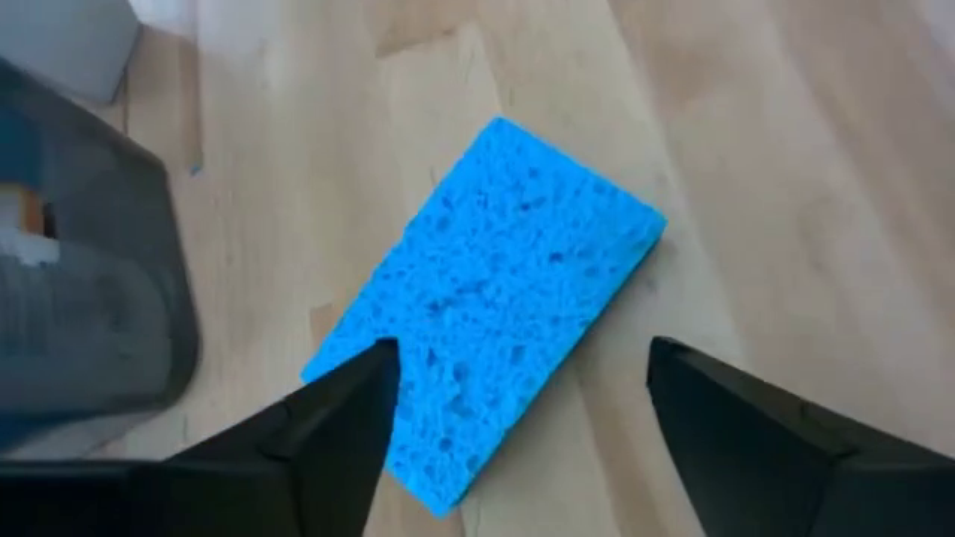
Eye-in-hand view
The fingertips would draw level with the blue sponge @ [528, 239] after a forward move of 1.4 inches.
